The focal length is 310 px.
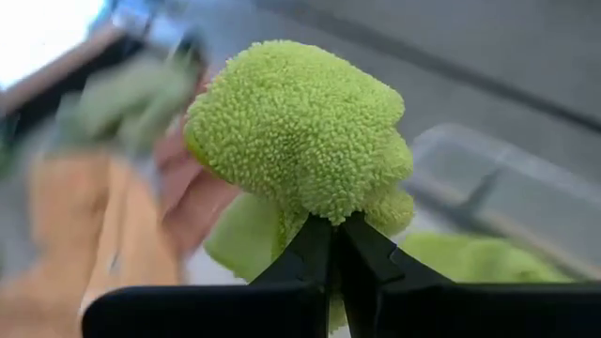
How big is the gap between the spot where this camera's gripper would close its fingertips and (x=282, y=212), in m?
0.018

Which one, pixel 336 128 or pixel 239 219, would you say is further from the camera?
pixel 239 219

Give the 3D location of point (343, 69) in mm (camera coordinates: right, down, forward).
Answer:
(15, -37, 112)

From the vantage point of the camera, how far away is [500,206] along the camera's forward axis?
0.466 meters

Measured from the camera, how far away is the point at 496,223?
44.8 centimetres

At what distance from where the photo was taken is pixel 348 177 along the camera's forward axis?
9.6cm

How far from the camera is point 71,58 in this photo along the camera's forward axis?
28.53 inches

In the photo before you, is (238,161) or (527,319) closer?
(527,319)

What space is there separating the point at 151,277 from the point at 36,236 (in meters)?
0.229

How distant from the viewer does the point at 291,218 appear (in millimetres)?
106

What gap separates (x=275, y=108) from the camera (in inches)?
3.96

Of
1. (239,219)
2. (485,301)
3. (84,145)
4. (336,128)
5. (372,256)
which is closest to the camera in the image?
(485,301)

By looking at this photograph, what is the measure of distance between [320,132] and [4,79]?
36.58 inches

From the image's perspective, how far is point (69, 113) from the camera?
582mm

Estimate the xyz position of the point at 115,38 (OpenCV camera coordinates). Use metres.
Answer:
(-0.476, -0.335, 0.764)

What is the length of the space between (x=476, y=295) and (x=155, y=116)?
596mm

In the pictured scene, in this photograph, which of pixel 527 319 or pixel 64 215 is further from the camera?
pixel 64 215

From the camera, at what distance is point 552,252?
42.1cm

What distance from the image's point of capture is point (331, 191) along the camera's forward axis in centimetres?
9.6

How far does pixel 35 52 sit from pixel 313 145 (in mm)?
982

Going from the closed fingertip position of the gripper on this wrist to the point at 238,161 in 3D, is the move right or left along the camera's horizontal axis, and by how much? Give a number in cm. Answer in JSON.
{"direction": "left", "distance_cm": 3.2}

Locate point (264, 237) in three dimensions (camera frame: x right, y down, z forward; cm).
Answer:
(-1.5, 2.7, 12.1)

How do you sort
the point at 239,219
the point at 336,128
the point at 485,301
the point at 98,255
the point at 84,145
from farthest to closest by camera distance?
1. the point at 84,145
2. the point at 98,255
3. the point at 239,219
4. the point at 336,128
5. the point at 485,301

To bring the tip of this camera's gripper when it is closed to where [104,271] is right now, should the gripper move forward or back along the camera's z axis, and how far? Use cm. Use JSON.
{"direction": "forward", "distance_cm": 30.1}

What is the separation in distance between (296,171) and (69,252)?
493 millimetres

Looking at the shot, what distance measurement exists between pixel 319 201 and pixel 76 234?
0.502 m

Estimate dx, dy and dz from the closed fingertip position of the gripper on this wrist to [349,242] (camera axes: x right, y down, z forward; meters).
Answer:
(0.002, 0.000, -0.030)
